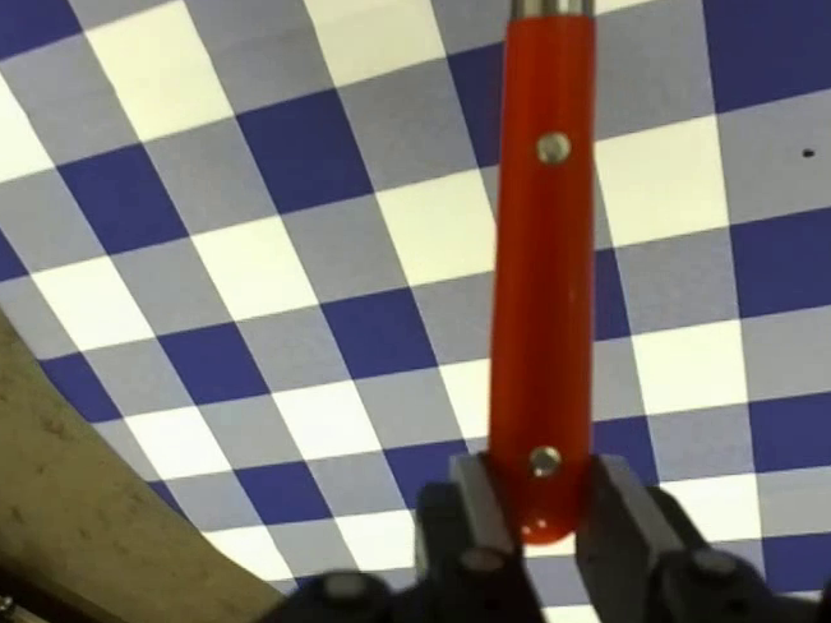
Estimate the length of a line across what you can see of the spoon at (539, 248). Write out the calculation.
True size ≈ 1.5 cm
Edge pixels: (497, 248), (594, 250)
Size in the image = sqrt((594 - 497)^2 + (250 - 248)^2) = 97 px
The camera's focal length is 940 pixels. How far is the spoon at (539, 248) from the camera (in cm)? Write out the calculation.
Depth = focal length * true size / size in the image = 940 * 1.5 / 97 = 14.5 cm
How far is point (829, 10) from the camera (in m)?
0.29
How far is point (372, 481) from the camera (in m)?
0.47
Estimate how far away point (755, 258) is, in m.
0.35
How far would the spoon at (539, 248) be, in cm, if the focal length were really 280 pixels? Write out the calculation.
Depth = focal length * true size / size in the image = 280 * 1.5 / 97 = 4.3 cm
